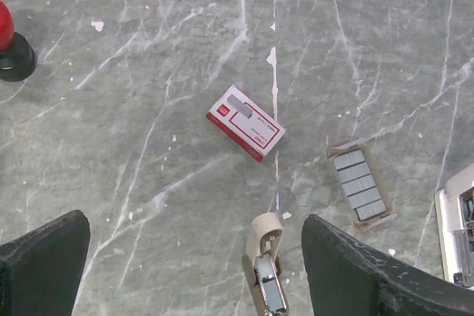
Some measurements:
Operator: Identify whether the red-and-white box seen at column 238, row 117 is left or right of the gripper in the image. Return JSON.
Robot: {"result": "right"}
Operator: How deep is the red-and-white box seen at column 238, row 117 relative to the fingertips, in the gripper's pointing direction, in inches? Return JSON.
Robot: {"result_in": 7.7}
